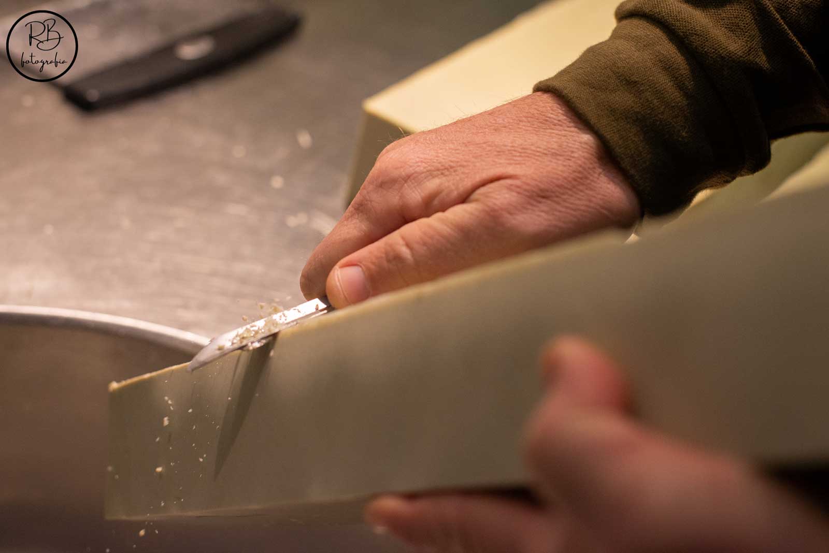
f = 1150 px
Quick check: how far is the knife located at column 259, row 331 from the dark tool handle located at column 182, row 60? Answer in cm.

The real-world distance between the knife located at column 259, row 331 and the dark tool handle located at column 182, row 60 is approximately 34.6 centimetres.

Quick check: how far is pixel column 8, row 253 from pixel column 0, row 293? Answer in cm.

The real-world distance between pixel column 8, row 253 and pixel column 0, row 293 is approximately 2.7 centimetres.

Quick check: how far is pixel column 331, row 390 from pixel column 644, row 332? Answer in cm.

The real-world distance between pixel column 331, row 390 and pixel column 644, row 332 is approximately 9.8 centimetres.

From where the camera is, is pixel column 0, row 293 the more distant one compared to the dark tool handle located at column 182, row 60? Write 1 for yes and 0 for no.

0

